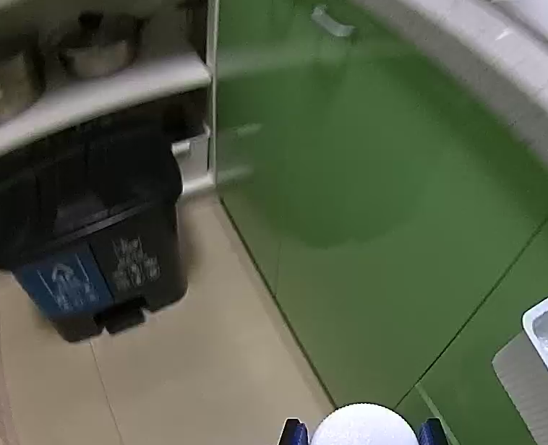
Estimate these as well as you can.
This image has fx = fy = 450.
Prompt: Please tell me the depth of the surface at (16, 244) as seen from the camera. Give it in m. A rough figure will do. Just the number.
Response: 0.73

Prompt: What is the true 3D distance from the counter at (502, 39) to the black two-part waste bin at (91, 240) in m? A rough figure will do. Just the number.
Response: 0.73

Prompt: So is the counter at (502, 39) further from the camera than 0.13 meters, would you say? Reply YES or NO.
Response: YES

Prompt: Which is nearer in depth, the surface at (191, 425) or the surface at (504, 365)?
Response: surface at (504, 365)

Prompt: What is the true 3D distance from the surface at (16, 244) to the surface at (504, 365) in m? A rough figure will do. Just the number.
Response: 0.82

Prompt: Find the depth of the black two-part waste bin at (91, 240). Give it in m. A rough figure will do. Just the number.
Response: 0.79

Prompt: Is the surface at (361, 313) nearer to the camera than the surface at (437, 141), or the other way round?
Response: surface at (437, 141)

